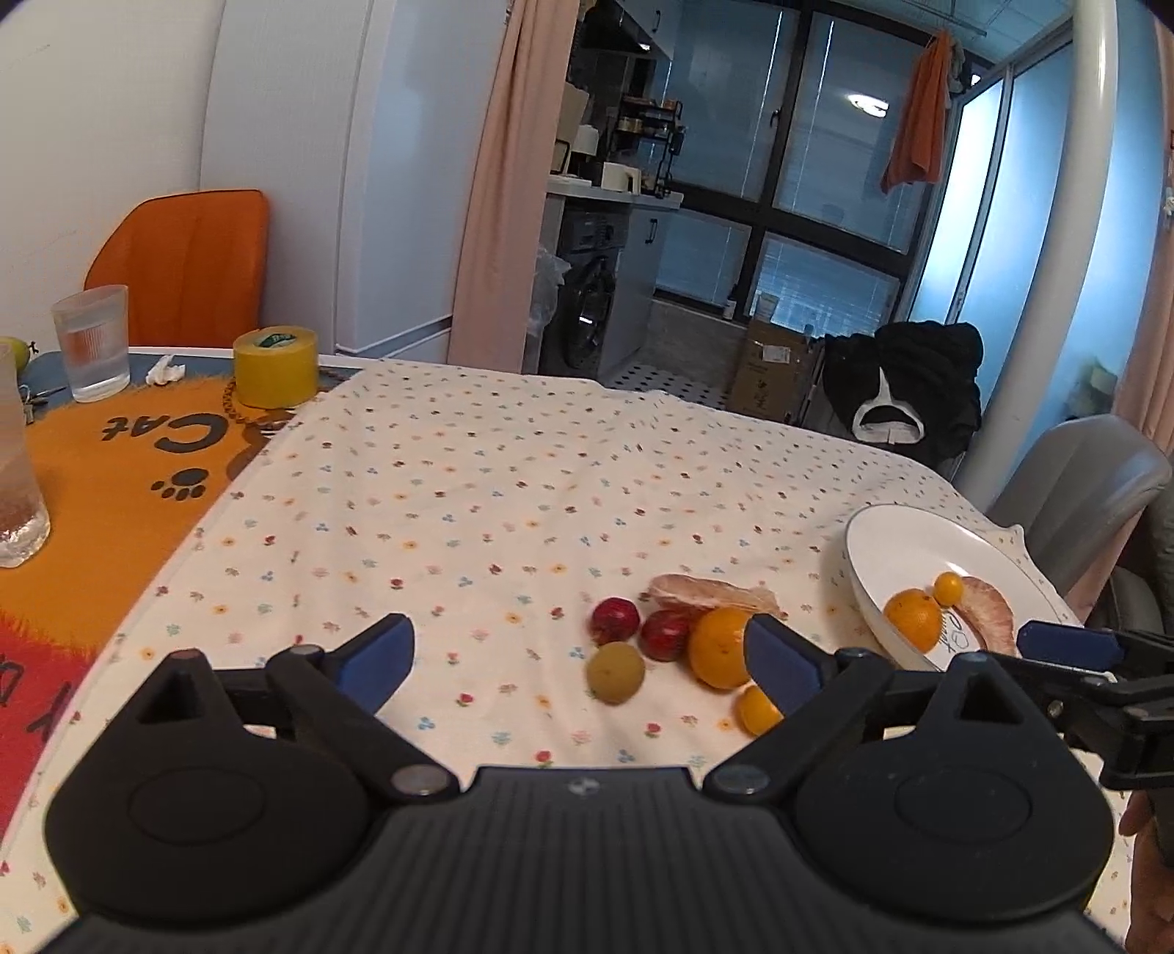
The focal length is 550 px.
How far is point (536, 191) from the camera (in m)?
1.157
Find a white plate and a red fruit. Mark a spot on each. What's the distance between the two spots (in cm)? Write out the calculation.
White plate: at (899, 548), depth ≈ 36.5 cm
Red fruit: at (617, 617), depth ≈ 26.3 cm
Difference in the image plane ≈ 22.5 cm
Depth difference = 36.5 − 26.3 = 10.2 cm
Total distance = √(difference in the image plane² + depth difference²) = √(22.5² + 10.2²) = 24.7 cm
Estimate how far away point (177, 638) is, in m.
0.204
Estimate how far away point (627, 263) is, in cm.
217.7
